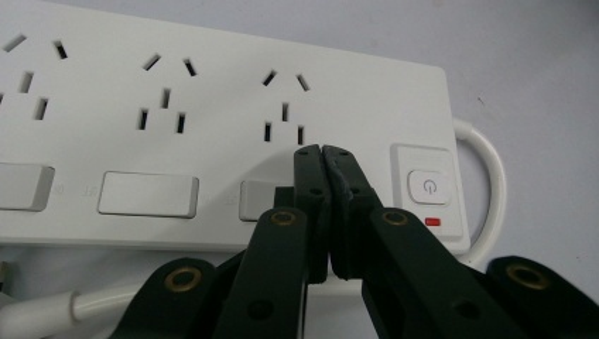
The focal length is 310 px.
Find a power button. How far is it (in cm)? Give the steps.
Location: (427, 181)
Opposite edges: (429, 171), (429, 204)
Apparent size = 204 - 171 = 33 px
Real size ≈ 1.3 cm
Distance from the camera = focal length · real size / apparent size = 310 · 1.3 / 33 = 12.2 cm
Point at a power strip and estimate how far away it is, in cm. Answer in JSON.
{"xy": [161, 113], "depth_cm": 10.8}
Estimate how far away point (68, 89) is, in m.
0.10
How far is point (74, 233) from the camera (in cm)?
9.2
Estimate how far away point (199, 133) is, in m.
0.11
